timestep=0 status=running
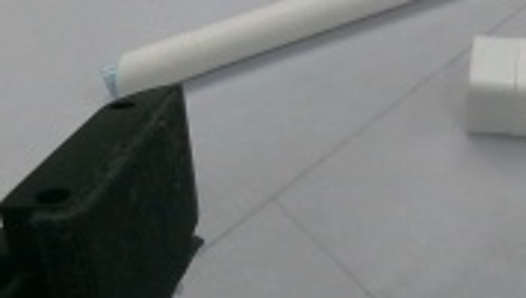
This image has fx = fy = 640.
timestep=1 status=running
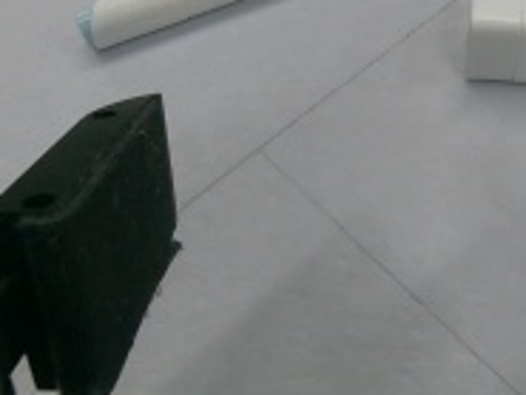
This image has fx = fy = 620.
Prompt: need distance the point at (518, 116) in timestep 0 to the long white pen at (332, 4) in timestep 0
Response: 6.9 centimetres

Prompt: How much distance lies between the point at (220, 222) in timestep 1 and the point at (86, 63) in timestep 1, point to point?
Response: 6.8 centimetres

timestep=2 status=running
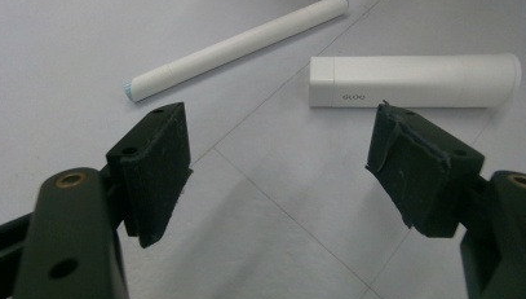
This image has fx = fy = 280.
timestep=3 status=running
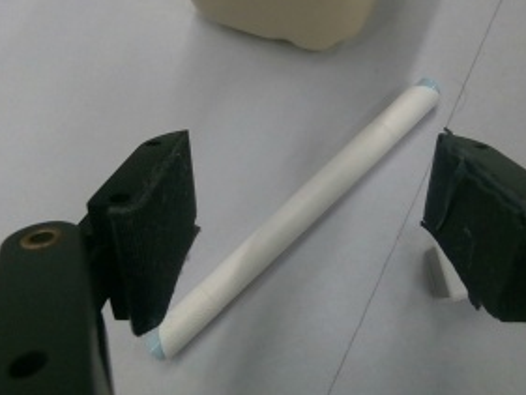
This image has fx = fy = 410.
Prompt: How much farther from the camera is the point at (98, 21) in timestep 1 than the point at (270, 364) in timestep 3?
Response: 2.6 centimetres

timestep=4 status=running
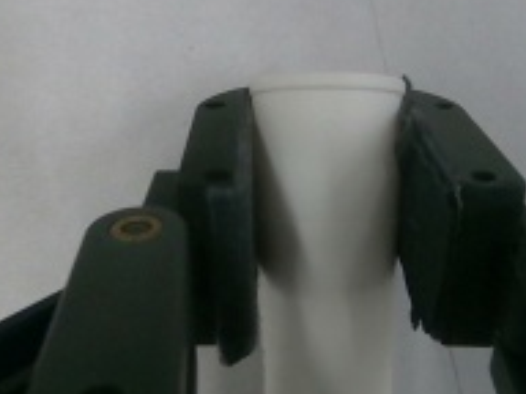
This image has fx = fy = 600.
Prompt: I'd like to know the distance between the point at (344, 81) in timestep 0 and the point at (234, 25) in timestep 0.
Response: 3.7 centimetres

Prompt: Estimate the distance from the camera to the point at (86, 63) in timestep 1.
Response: 17.8 centimetres

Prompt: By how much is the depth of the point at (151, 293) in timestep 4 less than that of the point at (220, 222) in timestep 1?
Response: 7.6 centimetres

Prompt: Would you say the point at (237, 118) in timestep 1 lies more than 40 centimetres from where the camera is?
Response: no

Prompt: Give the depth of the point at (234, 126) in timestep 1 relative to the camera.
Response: 15.7 centimetres

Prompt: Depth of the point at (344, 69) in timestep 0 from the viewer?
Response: 19.1 centimetres

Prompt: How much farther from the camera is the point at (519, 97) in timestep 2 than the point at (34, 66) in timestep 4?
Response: 2.8 centimetres

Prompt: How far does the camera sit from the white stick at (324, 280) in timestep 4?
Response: 9.8 centimetres

